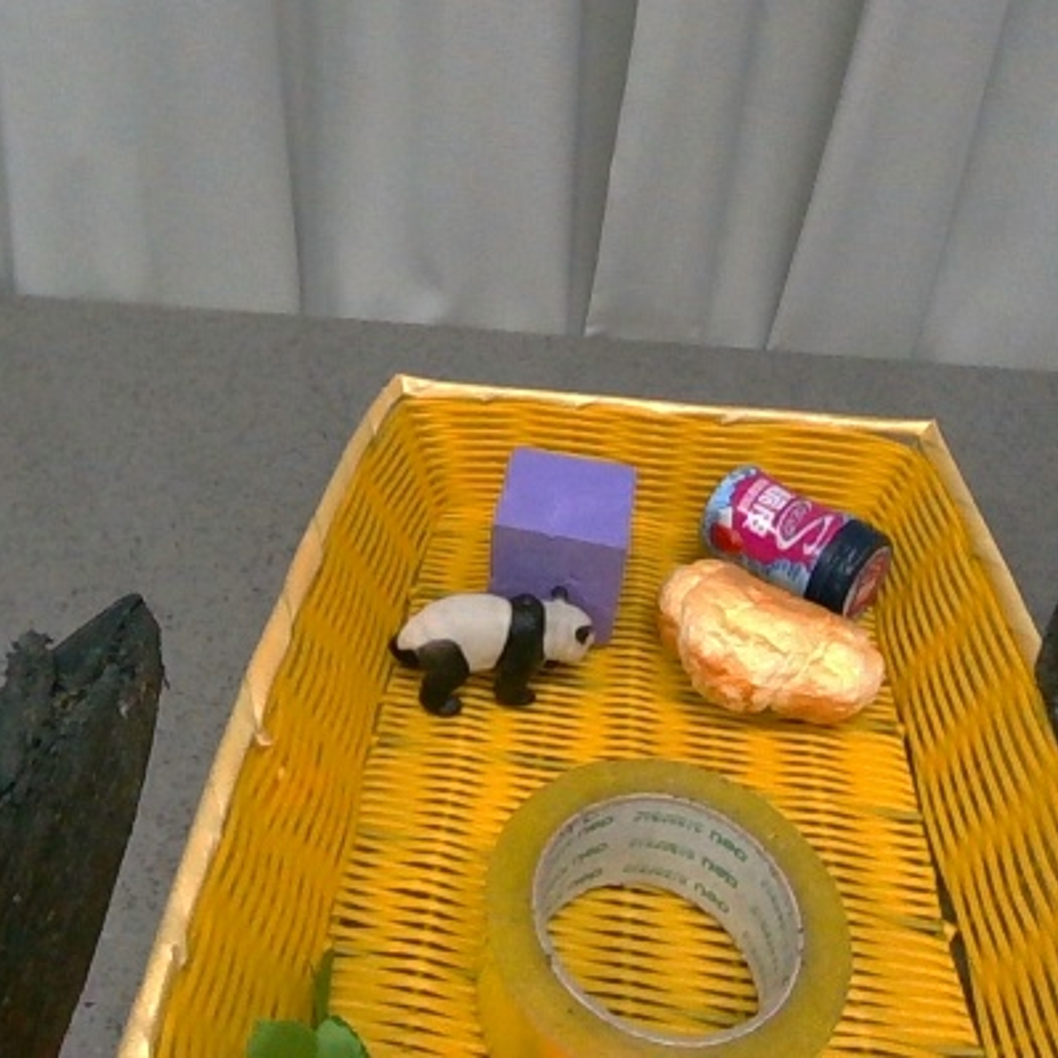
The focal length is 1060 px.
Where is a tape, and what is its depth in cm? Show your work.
Location: (666, 825)
Endpoints: (489, 909), (841, 909)
Apparent span = 841 - 489 = 352 px
Real span: about 11.0 cm
Distance from the camera = focal length * real span / apparent span = 1060 * 11.0 / 352 = 33.1 cm
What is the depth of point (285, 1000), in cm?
32.7
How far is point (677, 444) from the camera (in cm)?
54.8
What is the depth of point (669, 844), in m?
0.366
